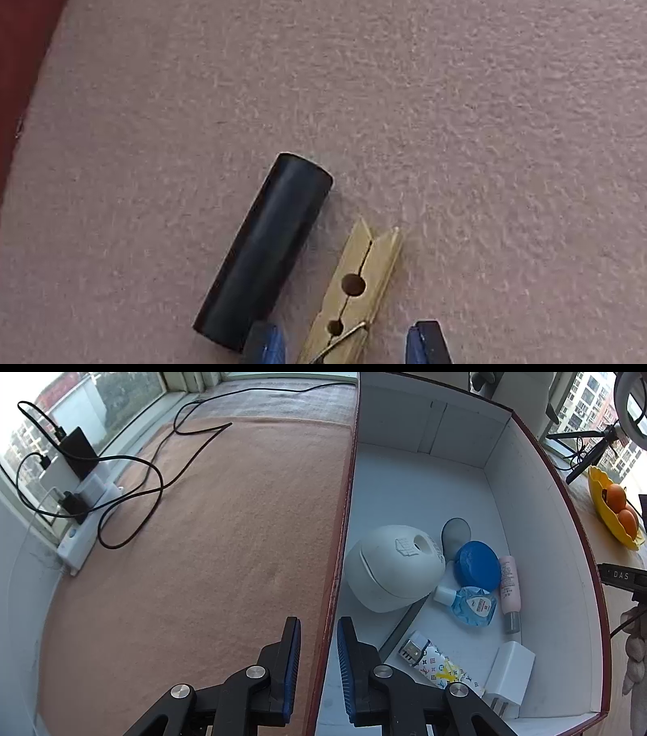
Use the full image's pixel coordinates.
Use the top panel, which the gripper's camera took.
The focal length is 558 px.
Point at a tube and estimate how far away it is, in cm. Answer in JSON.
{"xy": [265, 250], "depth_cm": 13.8}
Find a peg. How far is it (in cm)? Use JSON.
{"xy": [342, 335], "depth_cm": 12.9}
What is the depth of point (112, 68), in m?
0.186
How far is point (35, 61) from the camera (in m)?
0.191
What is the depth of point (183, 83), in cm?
17.7
